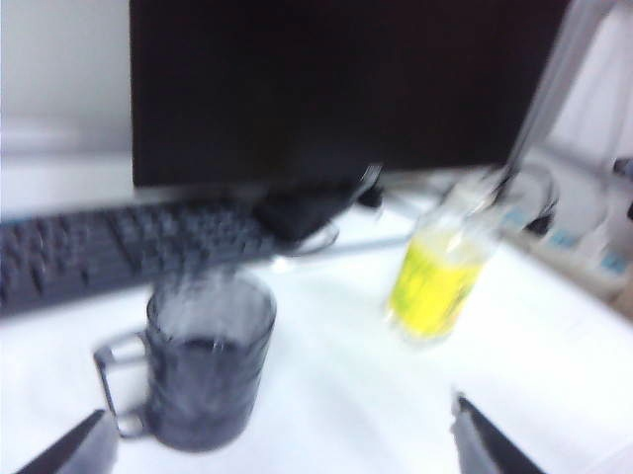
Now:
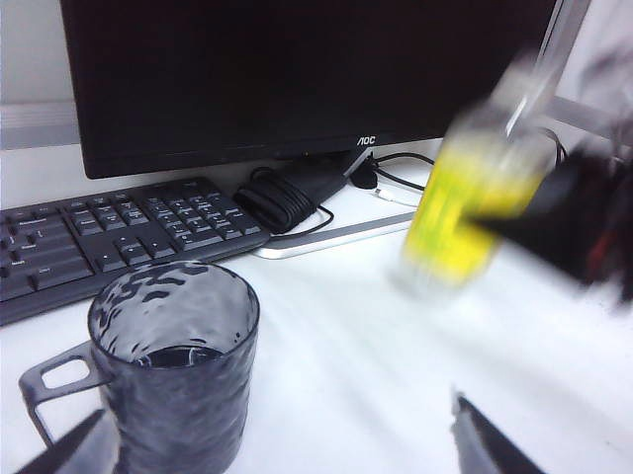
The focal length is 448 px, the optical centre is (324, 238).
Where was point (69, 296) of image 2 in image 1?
[114, 291]
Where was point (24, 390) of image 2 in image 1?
[96, 356]
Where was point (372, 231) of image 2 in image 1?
[371, 251]
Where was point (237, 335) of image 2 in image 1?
[253, 332]
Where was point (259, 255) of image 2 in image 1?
[271, 266]
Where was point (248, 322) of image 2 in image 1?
[263, 322]
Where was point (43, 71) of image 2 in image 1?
[101, 100]
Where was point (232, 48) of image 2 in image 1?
[262, 94]
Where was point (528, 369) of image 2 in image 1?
[495, 380]
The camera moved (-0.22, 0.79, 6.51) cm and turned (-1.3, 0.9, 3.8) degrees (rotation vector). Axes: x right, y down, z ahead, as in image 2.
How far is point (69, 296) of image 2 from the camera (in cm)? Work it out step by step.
Match in image 1: (114, 291)
Lens distortion: small
Corrected for the turn = (114, 291) rotated by (1.3, -0.9, -3.8) degrees = (110, 295)
Parallax in x = 110 - 69 = 41 px
Pixels from centre = 110 - 324 = -214 px
Depth = (focal length × move right - pixels from centre × move ahead) / parallax = (448 × (-0.22) - (-214) × 6.51) / 41 = (-98.56 - (-1393.14)) / 41 = 1294.58 / 41 = 31.6 cm
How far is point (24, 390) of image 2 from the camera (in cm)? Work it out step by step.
Match in image 1: (96, 356)
Lens distortion: small
Corrected for the turn = (96, 356) rotated by (1.3, -0.9, -3.8) degrees = (97, 361)
Parallax in x = 97 - 24 = 73 px
Pixels from centre = 97 - 324 = -227 px
Depth = (focal length × move right - pixels from centre × move ahead) / parallax = (448 × (-0.22) - (-227) × 6.51) / 73 = (-98.56 - (-1477.77)) / 73 = 1379.21 / 73 = 18.9 cm
